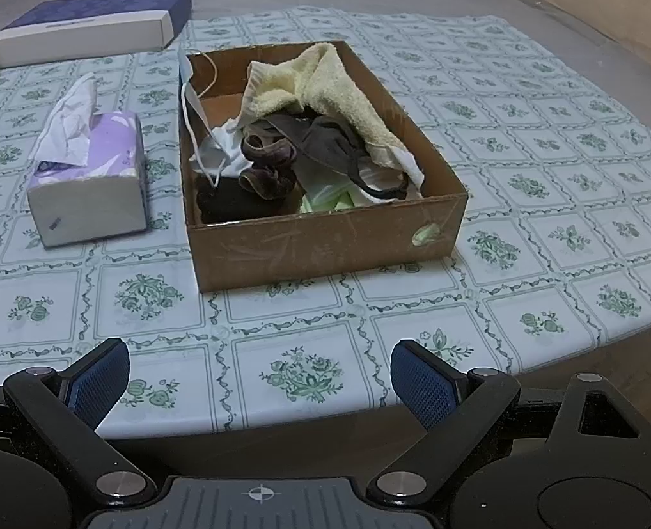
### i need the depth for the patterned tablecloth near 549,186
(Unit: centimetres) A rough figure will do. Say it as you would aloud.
Fifty-one centimetres

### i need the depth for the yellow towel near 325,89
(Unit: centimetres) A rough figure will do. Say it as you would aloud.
Forty-three centimetres

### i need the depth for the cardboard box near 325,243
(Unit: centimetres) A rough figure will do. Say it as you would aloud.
Thirty-five centimetres

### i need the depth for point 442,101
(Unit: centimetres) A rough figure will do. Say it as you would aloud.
Sixty-two centimetres

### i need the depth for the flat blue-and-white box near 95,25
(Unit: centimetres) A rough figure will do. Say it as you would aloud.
Sixty-five centimetres

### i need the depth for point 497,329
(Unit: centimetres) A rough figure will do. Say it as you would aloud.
Thirty-six centimetres

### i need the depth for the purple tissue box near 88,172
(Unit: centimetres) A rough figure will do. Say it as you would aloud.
Thirty-four centimetres

